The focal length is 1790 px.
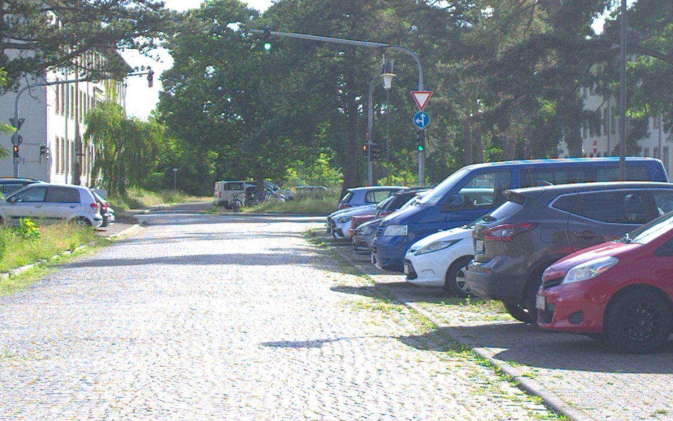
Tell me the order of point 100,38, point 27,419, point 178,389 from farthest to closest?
point 100,38 > point 178,389 > point 27,419

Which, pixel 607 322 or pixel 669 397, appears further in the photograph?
pixel 607 322

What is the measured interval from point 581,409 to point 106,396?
3.27 metres

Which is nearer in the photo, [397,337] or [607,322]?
[607,322]

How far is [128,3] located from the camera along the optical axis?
71.1 metres

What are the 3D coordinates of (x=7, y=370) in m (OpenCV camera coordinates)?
(-2.63, 1.27, 14.28)

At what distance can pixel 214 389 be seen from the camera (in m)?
12.9

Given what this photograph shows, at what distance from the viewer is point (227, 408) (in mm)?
11715

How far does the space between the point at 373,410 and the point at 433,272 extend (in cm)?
1356

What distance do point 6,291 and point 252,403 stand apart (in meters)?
14.1

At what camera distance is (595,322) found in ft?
53.3

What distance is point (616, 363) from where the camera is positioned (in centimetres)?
1560

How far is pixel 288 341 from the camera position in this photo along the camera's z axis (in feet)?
55.1

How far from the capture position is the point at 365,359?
15.4m

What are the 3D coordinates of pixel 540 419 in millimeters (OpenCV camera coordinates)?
(1364, 1386, 11950)

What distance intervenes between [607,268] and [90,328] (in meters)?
5.25

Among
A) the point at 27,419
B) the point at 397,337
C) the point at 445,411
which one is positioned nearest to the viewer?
the point at 27,419

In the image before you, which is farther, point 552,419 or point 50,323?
point 50,323

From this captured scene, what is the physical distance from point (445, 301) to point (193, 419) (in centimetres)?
1292

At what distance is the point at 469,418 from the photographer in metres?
11.7

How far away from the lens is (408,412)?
11.8 meters

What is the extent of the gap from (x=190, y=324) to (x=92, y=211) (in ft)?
107

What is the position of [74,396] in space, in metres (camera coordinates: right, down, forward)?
(-1.82, 1.29, 12.44)
